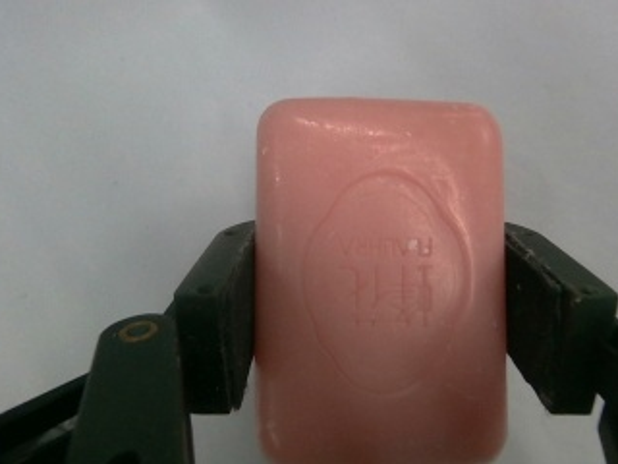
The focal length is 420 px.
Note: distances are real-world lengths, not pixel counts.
The straight-line distance between point (365, 138) and point (329, 184) is 1 centimeter.
Point (111, 87) is at a depth of 14 centimeters.
Seen from the camera, point (443, 126) lies at a depth of 8 centimeters.
